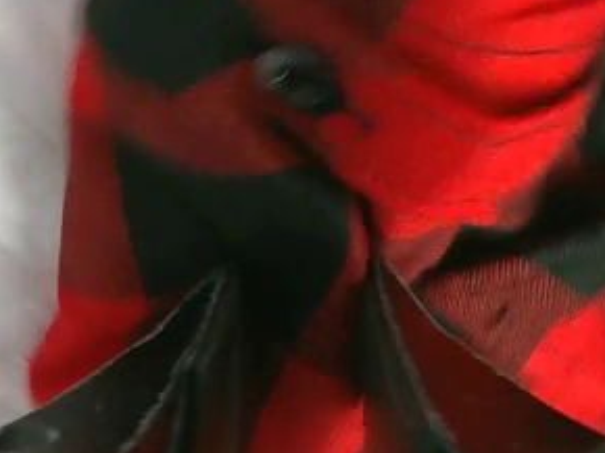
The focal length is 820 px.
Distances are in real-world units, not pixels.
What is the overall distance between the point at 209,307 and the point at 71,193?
0.119ft

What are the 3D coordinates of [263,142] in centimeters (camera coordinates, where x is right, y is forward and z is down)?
(-0.6, 12.6, -1.3)

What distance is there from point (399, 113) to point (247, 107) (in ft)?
0.077

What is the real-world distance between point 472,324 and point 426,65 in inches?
2.25

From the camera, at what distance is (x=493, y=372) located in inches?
3.72

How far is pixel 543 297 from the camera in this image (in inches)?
6.35

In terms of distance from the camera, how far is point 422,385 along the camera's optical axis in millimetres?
90

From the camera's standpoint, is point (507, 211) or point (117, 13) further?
point (507, 211)

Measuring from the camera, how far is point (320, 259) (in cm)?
13.2

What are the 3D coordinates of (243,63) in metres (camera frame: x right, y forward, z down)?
(-0.009, 0.122, -0.024)

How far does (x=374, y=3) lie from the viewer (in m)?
0.118

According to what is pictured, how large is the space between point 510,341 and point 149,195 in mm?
78

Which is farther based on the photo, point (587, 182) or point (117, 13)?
point (587, 182)

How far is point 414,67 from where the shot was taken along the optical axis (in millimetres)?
123

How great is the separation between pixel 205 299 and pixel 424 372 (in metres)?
0.040

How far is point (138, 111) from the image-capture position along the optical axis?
0.414 feet

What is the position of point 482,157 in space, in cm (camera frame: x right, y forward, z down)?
(2.9, 12.9, -1.1)

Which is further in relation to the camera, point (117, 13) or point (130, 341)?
point (130, 341)

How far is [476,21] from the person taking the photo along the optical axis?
121 mm

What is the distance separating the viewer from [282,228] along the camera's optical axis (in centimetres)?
13.1

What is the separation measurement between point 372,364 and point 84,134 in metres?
0.058
